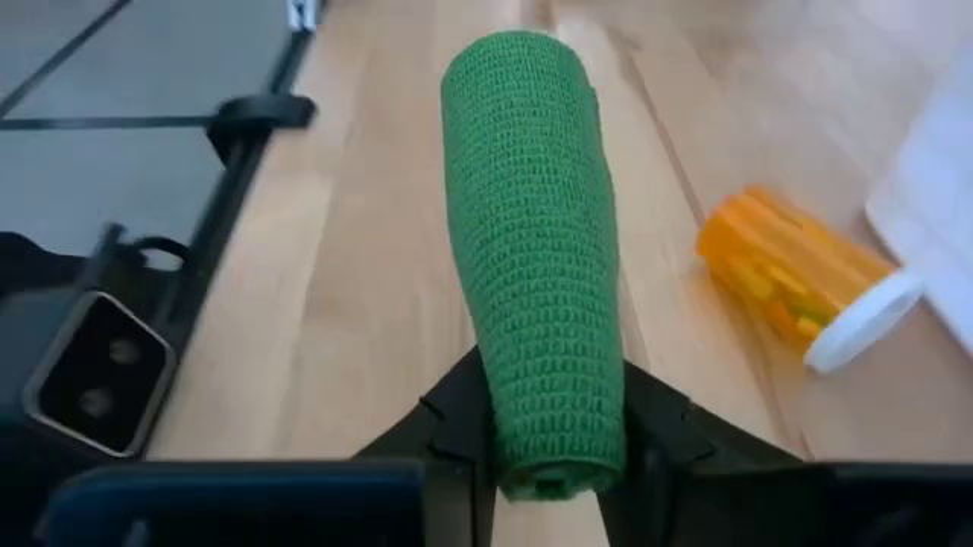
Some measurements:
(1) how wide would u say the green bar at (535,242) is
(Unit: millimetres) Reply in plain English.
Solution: Looks like 29 mm.
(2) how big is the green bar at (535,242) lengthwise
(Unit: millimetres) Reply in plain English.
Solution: around 90 mm
